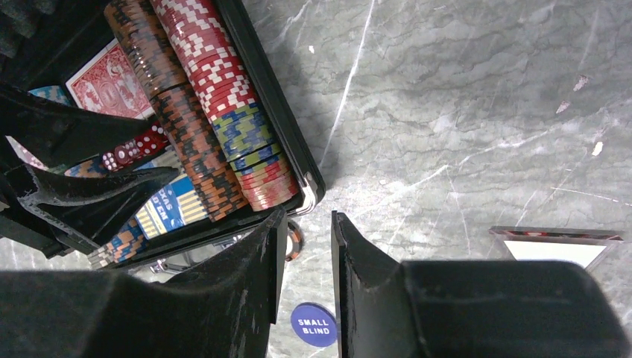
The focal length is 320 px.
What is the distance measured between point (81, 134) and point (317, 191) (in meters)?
0.177

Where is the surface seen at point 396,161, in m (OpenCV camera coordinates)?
(0.054, -0.012, 0.232)

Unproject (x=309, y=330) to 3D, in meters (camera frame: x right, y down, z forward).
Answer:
(-0.012, 0.147, 0.310)

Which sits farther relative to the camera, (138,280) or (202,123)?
(202,123)

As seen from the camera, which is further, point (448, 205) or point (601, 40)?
point (448, 205)

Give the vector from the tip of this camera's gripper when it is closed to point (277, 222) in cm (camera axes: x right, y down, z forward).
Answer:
(-1.2, -0.1, -2.2)

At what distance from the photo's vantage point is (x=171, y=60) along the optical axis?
0.232m

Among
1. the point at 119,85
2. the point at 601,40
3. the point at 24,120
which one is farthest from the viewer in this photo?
the point at 119,85

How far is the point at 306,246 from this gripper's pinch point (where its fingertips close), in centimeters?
14.2

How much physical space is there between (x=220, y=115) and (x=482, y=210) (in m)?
0.189

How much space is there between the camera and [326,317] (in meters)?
0.298

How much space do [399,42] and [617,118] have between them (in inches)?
5.13

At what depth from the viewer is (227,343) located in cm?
6.2

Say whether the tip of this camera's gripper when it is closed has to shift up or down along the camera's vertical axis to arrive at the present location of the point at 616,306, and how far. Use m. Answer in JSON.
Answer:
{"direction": "down", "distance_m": 0.065}

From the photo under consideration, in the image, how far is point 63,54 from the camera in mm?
265

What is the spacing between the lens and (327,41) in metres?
0.223

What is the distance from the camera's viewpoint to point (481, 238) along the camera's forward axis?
22.7cm

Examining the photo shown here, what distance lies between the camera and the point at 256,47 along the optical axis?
0.224 meters

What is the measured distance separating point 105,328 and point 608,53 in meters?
0.239

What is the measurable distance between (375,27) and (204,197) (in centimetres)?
17.2

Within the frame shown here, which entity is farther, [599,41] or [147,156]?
[147,156]

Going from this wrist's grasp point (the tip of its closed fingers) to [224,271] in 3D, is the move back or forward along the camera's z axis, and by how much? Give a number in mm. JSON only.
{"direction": "back", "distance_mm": 71}

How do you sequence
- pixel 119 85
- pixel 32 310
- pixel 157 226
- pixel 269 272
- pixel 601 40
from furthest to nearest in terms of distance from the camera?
pixel 157 226, pixel 119 85, pixel 601 40, pixel 269 272, pixel 32 310

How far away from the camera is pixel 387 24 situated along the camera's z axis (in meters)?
0.207

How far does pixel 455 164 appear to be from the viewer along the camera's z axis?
0.218 meters

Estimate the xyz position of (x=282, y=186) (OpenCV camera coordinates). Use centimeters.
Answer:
(-2.8, 0.6, 22.6)

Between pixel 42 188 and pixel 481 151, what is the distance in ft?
0.813
